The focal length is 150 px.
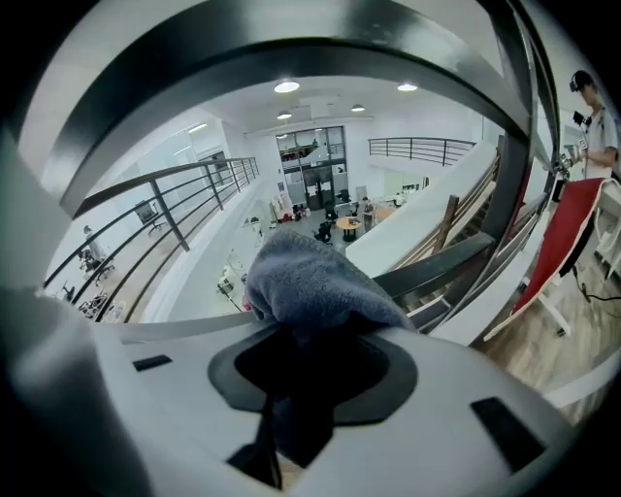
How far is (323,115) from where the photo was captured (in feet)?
15.509

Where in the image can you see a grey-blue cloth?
(309,282)

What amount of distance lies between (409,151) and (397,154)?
0.888 metres

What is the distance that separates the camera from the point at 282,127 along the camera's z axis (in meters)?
5.813

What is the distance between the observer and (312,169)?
773.7 cm

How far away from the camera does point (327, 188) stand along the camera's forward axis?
8.455 metres

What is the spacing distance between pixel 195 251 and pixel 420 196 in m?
3.174

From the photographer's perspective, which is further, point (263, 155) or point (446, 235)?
point (263, 155)

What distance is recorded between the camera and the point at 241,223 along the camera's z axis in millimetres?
2702

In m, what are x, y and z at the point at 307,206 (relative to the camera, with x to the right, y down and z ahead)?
(-0.230, -2.360, 8.768)

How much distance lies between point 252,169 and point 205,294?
5.951m

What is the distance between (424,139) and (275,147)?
259.02 inches

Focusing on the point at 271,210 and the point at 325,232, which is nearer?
the point at 325,232

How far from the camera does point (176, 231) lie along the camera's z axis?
49.95 inches

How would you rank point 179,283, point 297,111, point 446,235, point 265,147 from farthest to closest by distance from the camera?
1. point 265,147
2. point 297,111
3. point 446,235
4. point 179,283

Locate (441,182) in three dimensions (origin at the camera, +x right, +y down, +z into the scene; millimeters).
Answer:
(2214, -1049, 1886)

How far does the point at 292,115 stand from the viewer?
5.065 meters

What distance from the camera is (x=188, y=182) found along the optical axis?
1.592m
